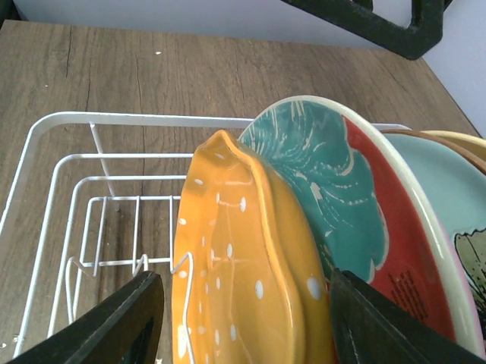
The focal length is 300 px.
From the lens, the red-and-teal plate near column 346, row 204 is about 11.0 centimetres away.
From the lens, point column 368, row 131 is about 9.4 centimetres away.
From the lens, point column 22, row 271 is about 24.8 centimetres away.
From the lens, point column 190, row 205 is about 22.6 centimetres away.
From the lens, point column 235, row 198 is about 15.4 centimetres away.
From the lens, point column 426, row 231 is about 7.6 centimetres away.
